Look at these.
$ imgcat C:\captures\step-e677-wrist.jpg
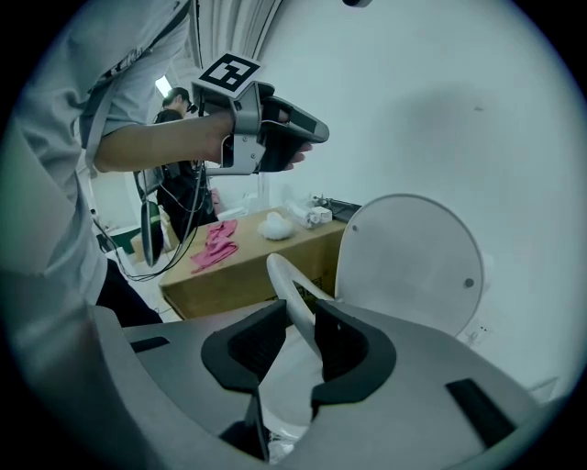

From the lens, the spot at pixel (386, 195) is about 25 centimeters away.
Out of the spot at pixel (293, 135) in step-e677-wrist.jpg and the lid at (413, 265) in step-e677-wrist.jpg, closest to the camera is the spot at pixel (293, 135) in step-e677-wrist.jpg.
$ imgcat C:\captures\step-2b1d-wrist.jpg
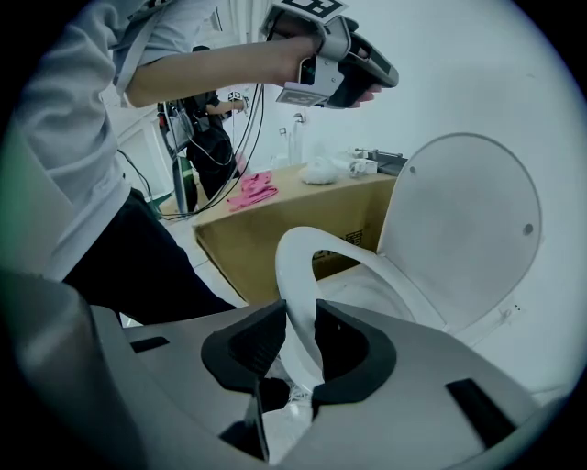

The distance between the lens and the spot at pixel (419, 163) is 24 centimeters.
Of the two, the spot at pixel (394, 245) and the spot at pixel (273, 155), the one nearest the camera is the spot at pixel (394, 245).
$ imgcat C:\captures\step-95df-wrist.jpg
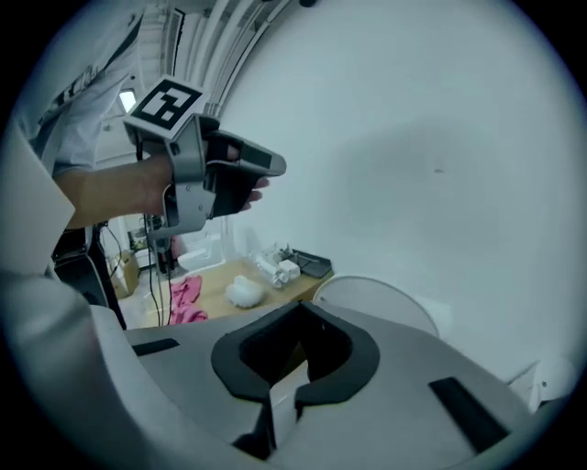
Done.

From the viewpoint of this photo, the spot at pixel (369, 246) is 46 centimeters away.
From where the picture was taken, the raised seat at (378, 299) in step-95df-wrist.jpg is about 25 centimeters away.
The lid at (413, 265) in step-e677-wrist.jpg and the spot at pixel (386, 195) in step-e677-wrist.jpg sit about 15 centimeters from each other.
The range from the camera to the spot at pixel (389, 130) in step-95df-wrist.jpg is 31 centimeters.
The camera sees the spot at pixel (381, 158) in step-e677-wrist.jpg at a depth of 42 centimeters.
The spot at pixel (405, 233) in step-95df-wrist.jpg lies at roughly 35 centimeters from the camera.
